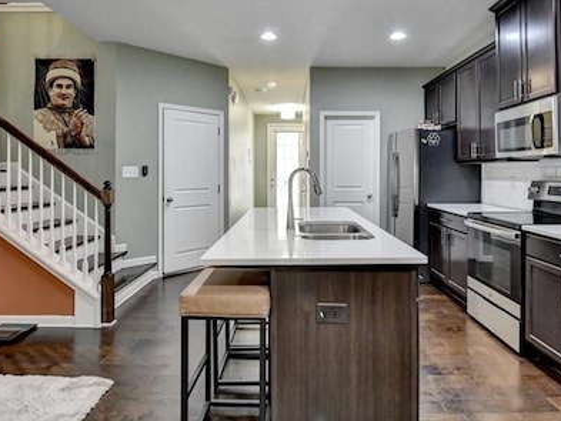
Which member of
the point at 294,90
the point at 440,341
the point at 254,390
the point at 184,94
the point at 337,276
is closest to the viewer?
the point at 337,276

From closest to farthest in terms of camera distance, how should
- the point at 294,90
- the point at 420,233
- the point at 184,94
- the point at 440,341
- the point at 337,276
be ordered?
the point at 337,276 < the point at 440,341 < the point at 420,233 < the point at 184,94 < the point at 294,90

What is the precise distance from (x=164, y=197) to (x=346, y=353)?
160 inches

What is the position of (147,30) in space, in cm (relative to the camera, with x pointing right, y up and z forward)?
(-132, 180, 464)

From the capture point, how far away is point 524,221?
317 centimetres

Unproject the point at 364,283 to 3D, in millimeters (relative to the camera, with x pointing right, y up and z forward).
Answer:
(357, -303, 1979)

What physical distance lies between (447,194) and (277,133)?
631 cm

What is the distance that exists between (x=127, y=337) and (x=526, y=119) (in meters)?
3.37

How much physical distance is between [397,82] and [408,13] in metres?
2.12

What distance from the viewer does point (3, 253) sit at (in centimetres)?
391

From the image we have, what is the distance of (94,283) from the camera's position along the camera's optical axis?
3954 millimetres

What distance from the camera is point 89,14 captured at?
4.18m

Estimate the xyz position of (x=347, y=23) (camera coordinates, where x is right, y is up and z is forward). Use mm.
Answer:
(620, 1723, 4176)

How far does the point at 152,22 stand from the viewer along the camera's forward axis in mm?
4337

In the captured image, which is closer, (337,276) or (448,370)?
(337,276)

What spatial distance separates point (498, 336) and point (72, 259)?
3378 millimetres

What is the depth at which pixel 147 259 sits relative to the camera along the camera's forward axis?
219 inches

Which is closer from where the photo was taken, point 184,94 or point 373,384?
point 373,384

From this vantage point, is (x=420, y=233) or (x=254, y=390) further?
(x=420, y=233)

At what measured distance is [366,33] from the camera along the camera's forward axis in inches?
176

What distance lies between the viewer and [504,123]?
3.66 meters

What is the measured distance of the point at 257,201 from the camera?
1081cm

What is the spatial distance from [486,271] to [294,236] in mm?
1846
